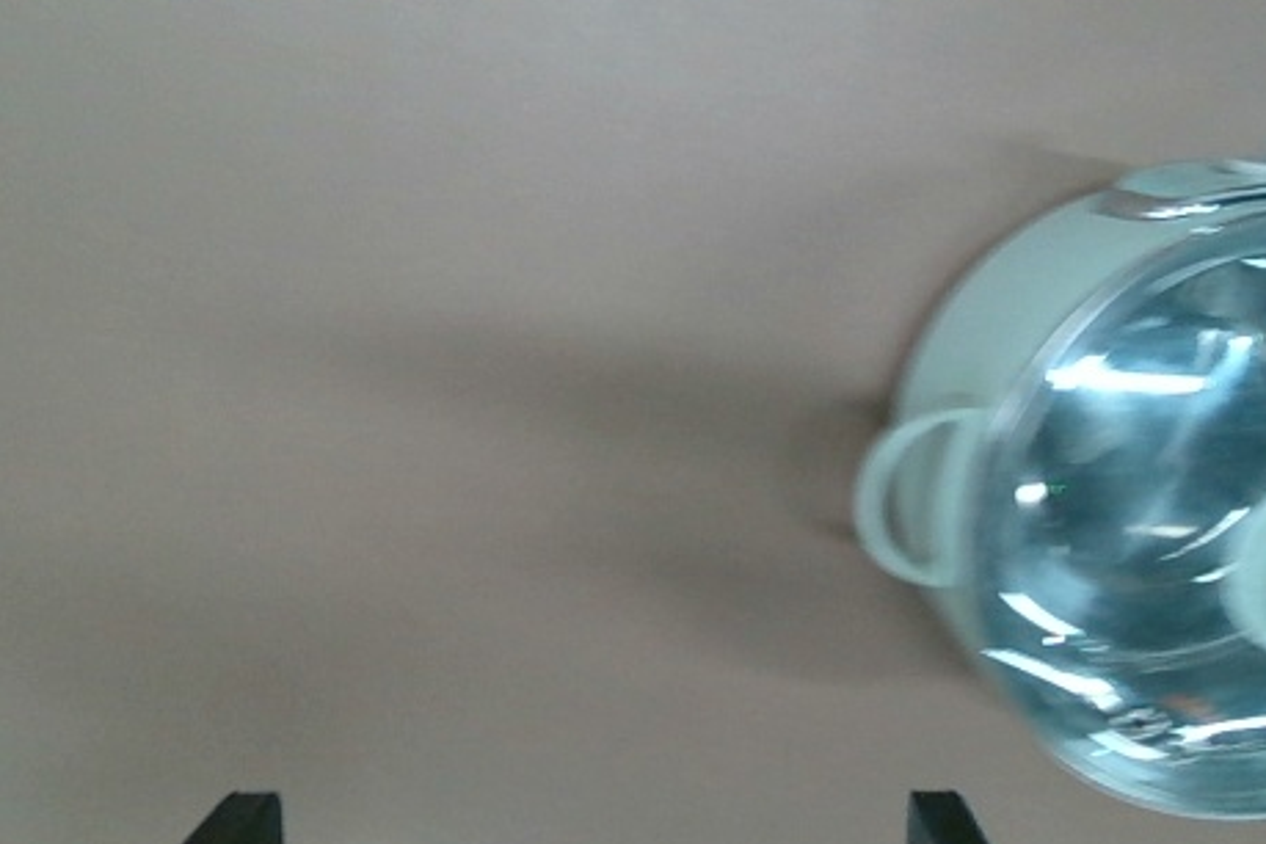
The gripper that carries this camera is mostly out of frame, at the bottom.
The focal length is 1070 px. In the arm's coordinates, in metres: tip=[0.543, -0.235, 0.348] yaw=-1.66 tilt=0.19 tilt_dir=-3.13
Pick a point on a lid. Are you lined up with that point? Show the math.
Lid: pixel (1253, 544)
Spot straight below the gripper: (627, 335)
Gap right in the image ≈ 0.213 m
Gap up in the image ≈ -0.042 m
Image right, in the arm's axes = (cos(yaw), sin(yaw)) = (cos(-1.66), sin(-1.66)) = (-0.089, -0.996)
Image up, in the arm's axes = (-sin(yaw), cos(yaw)) = (0.996, -0.089)
Move = gap right · image right + gap up · image up = 0.213 · (-0.089, -0.996) + (-0.042) · (0.996, -0.089) = (-0.061, -0.208) m
Goal = tip + move = (0.543, -0.235) + (-0.061, -0.208) = (0.482, -0.443) m
Distance to move = √((-0.061)² + (-0.208)²) = 0.217 m
Lined up (within 0.02 m)? 0.217 ≥ 0.02, so no
